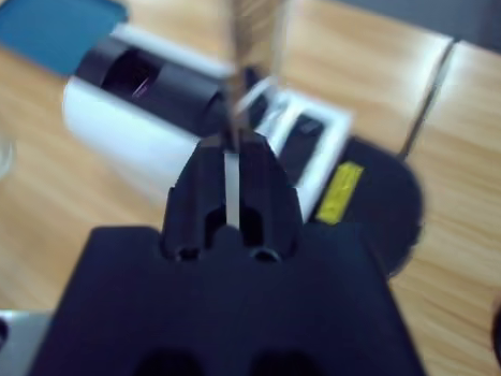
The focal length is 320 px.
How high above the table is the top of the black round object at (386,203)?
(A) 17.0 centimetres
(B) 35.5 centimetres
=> A
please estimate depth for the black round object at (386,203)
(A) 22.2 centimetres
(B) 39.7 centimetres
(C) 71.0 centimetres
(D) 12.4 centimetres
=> A
